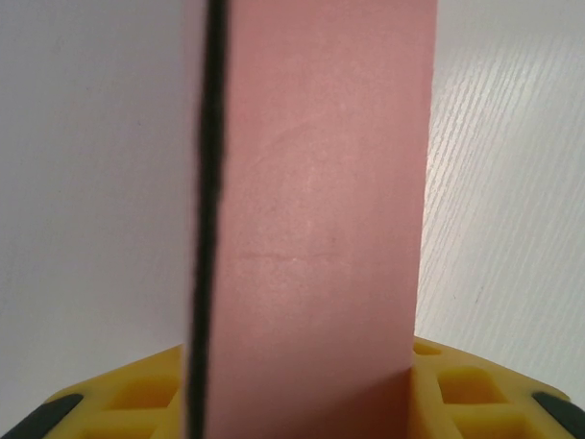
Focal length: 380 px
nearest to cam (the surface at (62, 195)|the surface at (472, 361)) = The surface at (472, 361)
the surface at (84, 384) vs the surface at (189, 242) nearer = The surface at (84, 384)
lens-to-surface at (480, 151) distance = 17.0 cm
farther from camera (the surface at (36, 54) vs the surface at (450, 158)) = The surface at (450, 158)
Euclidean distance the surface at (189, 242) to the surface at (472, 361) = 11.6 cm
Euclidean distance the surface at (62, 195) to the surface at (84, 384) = 10.5 cm
